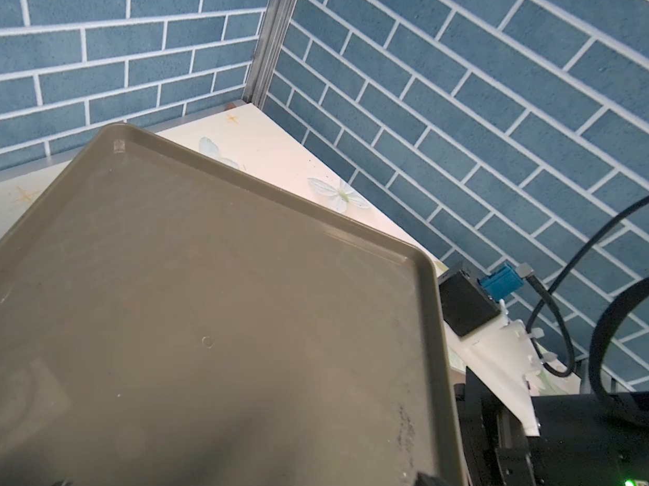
> what depth is the surface at (518, 202) at
Report lengths in cm. No need to be exact. Digits only.
60
> Find the distance between the surface at (504, 123) and the surface at (48, 291). Report lengths in cm. No need to be exact. Digits only.
59
> Find the distance between the surface at (572, 448) and the camera. Report lengths in cm. No need to be exact. Digits only.
21
> Estimate the real-world distance between the surface at (191, 184) and the surface at (617, 478). Report lengths in cm. No need to be exact. Digits only.
26
> The surface at (191, 184) is how far from the camera? Report lengths in cm. No need to be exact. Digits only.
18
> Estimate the camera's range to the surface at (617, 478). Report lengths in cm. No need to be exact. Digits only.
20
> Using depth, how far is the surface at (518, 202) from the surface at (572, 448)? Report lengths in cm. No need to be exact. Digits only.
44
